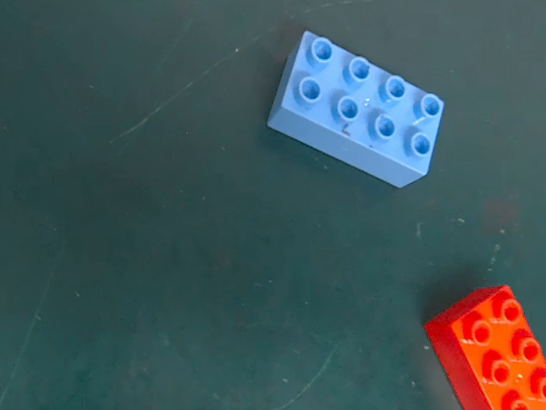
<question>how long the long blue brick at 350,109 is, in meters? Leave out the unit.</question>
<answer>0.064</answer>
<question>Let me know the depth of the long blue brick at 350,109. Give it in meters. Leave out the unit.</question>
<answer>0.197</answer>
